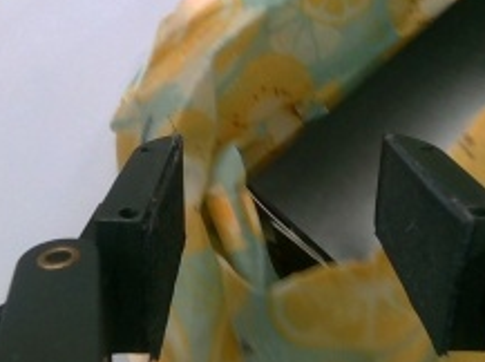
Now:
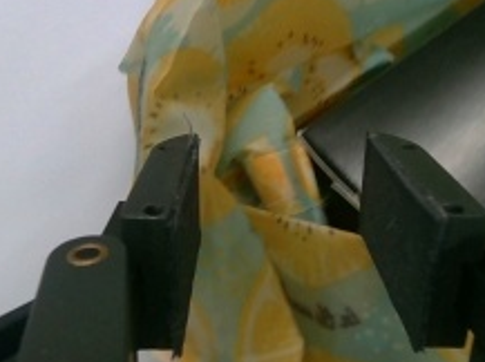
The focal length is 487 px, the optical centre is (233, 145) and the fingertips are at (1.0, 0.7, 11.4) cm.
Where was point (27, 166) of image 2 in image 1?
[26, 228]
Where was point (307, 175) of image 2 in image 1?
[253, 219]
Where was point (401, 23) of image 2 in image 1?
[346, 73]
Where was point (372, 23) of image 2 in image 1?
[328, 73]
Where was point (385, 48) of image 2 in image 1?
[322, 101]
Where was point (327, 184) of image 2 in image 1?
[271, 225]
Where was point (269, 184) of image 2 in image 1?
[223, 223]
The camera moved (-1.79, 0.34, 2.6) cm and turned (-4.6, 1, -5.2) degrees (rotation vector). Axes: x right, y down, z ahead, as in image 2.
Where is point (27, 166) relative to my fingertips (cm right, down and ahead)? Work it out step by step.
Same point in image 1: (26, 228)
Lens distortion: small
Without the rotation = (26, 228) rotated by (4.6, -1, 5.2) degrees = (13, 169)
Parallax in x = 13 − 27 = -14 px
Pixels from centre = 13 − 233 = -220 px
Depth = (focal length × move right − pixels from centre × move ahead) / parallax = (487 × (-1.79) − (-220) × 2.6) / (-14) = (-871.73 − (-572)) / (-14) = -299.73 / (-14) = 21.4 cm
Right of the camera = (x − centre x) × depth / focal length = (27 − 233) × 21.4 / 487 = -9.1 cm
Down from the camera = (y − centre y) × depth / focal length = (166 − 145) × 21.4 / 487 = 0.9 cm
Offset = (right, down, depth) − fingertips = (-9.1, 0.9, 21.4) − (1.0, 0.7, 11.4) = (-10.1, 0.2, 10.0) cm
Between the fingers? no
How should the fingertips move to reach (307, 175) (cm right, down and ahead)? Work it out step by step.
Same point in image 1: (253, 219)
Lens distortion: small
Without the rotation = (253, 219) rotated by (4.6, -1, 5.2) degrees = (239, 181)
Parallax in x = 239 − 307 = -68 px
Pixels from centre = 239 − 233 = 6 px
Depth = (focal length × move right − pixels from centre × move ahead) / parallax = (487 × (-1.79) − 6 × 2.6) / (-68) = (-871.73 − 15.6) / (-68) = -887.33 / (-68) = 13.0 cm
Right of the camera = (x − centre x) × depth / focal length = (307 − 233) × 13.0 / 487 = 2.0 cm
Down from the camera = (y − centre y) × depth / focal length = (175 − 145) × 13.0 / 487 = 0.8 cm
Offset = (right, down, depth) − fingertips = (2.0, 0.8, 13.0) − (1.0, 0.7, 11.4) = (1.0, 0.1, 1.6) cm
Between the fingers? no
